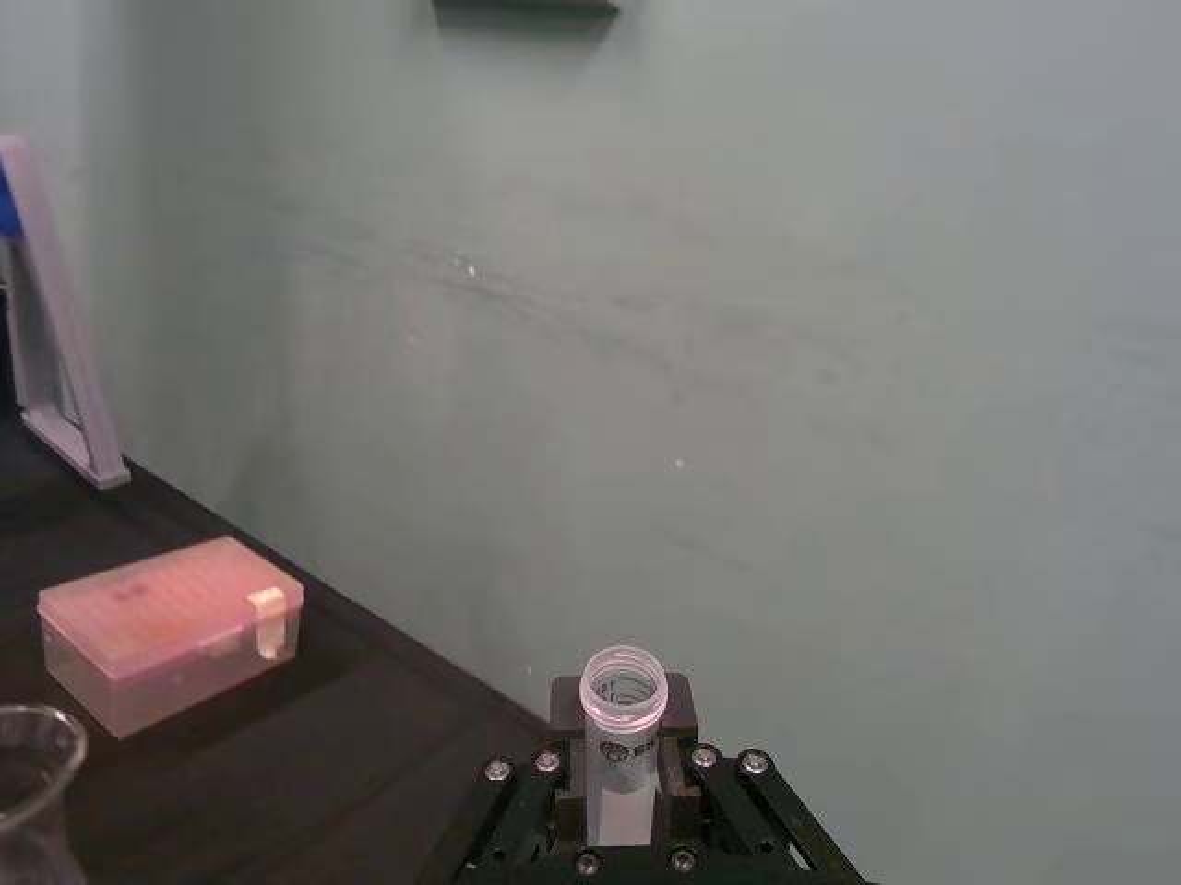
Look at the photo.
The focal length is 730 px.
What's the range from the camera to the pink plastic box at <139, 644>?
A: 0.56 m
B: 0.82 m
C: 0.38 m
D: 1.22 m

C: 0.38 m

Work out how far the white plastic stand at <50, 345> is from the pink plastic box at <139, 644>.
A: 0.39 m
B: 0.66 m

A: 0.39 m

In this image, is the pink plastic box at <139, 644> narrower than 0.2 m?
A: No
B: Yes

B: Yes

